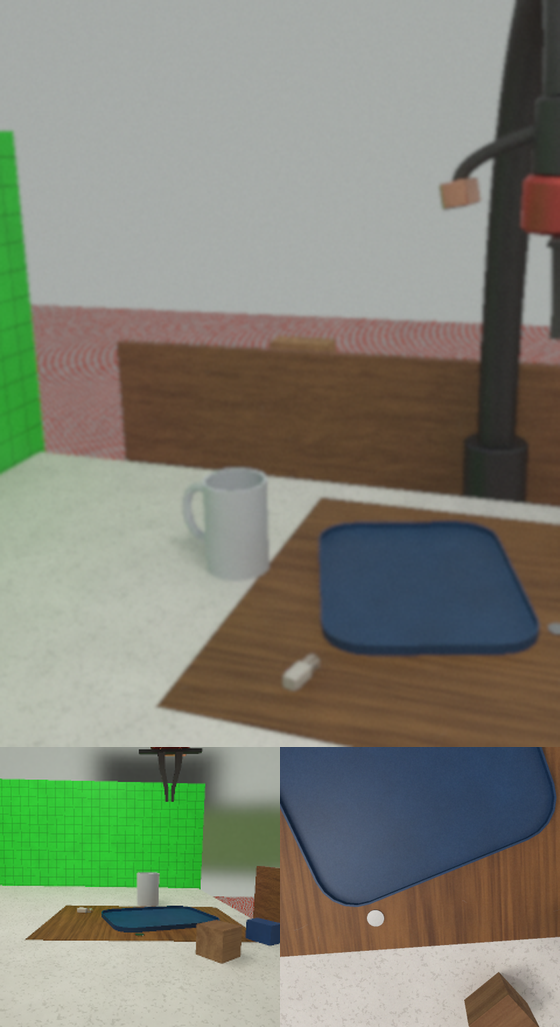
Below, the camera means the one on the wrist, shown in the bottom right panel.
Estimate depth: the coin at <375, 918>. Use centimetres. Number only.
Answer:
38.5
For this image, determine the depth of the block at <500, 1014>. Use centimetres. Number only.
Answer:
35.1
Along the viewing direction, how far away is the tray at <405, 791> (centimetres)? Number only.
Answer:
35.6
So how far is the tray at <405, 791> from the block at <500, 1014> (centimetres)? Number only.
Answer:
23.7
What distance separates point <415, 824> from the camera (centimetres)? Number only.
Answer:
36.2
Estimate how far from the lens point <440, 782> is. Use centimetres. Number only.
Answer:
35.3
